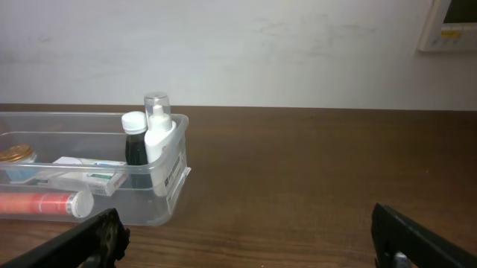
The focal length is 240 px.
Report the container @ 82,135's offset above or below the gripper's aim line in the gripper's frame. down 0.093 m
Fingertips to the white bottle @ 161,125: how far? 0.245 m
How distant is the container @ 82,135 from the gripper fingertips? 0.386 m
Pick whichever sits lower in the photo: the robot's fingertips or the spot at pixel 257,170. the robot's fingertips
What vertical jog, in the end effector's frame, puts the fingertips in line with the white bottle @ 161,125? down 0.050 m
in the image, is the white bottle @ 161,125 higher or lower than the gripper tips higher
